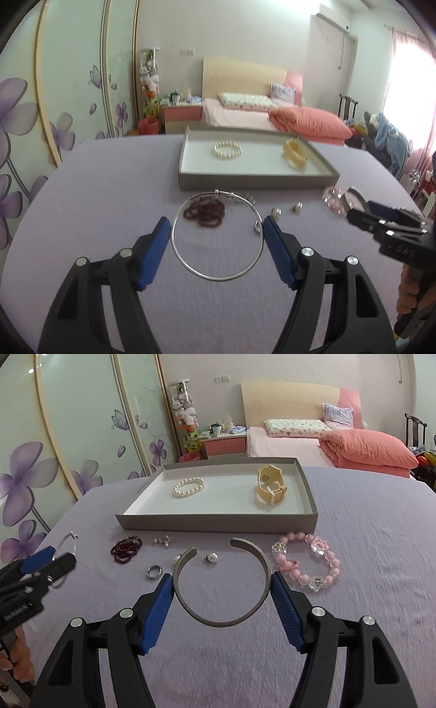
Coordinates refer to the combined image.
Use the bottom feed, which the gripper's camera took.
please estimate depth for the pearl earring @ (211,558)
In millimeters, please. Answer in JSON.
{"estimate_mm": 223}
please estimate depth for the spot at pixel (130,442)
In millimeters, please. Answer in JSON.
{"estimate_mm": 1272}
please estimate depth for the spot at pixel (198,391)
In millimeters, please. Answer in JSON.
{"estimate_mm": 1668}
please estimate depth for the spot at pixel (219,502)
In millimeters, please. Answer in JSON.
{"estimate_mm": 321}
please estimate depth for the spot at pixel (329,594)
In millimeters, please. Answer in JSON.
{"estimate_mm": 163}
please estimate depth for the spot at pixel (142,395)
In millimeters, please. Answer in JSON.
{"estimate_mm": 1293}
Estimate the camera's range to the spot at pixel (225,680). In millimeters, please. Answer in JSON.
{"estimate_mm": 123}
